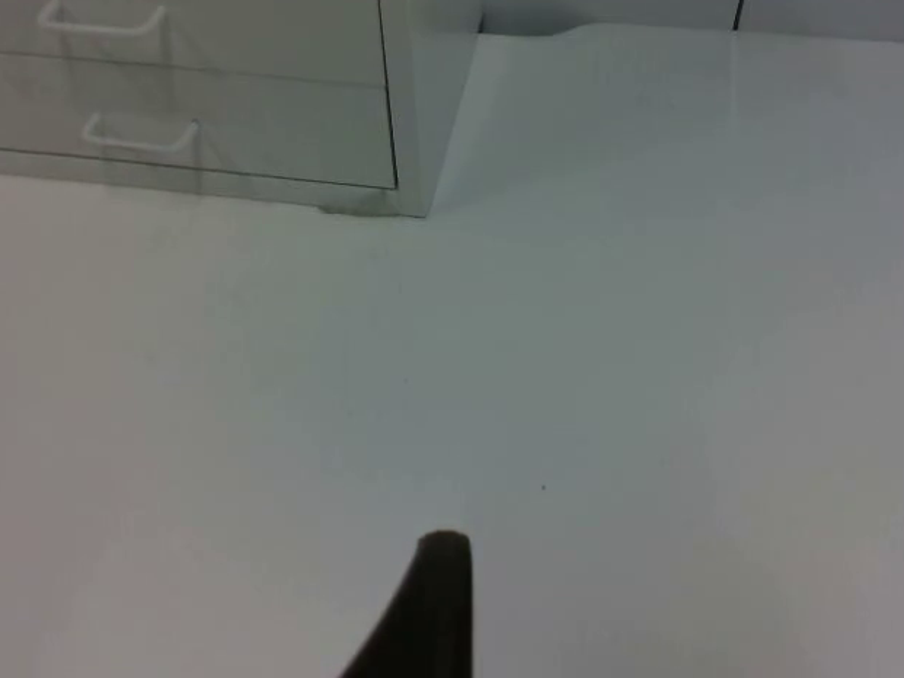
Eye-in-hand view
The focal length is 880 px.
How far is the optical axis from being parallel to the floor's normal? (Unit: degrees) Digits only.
40
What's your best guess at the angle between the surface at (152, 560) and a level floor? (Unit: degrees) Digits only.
0
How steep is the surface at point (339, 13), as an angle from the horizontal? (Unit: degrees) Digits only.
89
